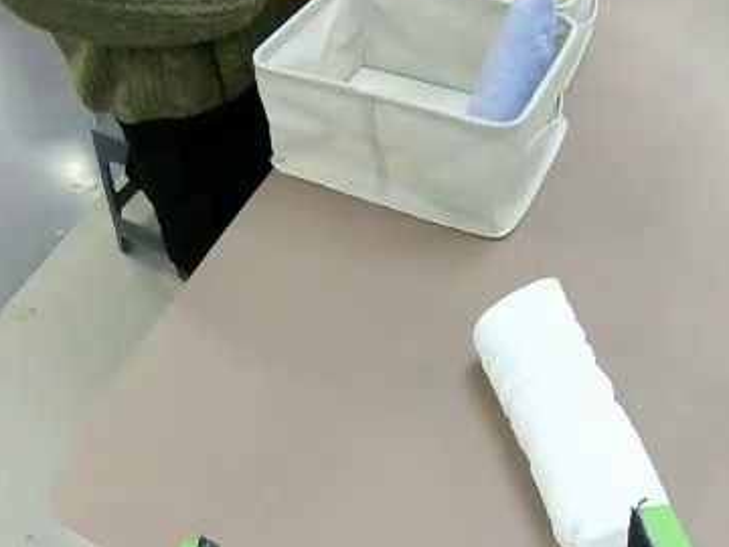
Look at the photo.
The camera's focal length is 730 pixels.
Operator: Please report the distance between the lens and the spot at pixel (351, 3). Use centimeters.
Robot: 82.7 cm.
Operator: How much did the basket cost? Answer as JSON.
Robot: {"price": null, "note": "can't tell from the photo"}
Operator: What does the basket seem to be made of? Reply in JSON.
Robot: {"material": "fabric"}
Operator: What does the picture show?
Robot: A rolled white towel lies on a brownish table near a pale basket holding a light blue item, with a person in a green sweater standing beside the table.
Operator: Need the farther of the white rolled terry towel at (565, 418) and the spot at pixel (555, 134) from the camera.
Robot: The spot at pixel (555, 134).
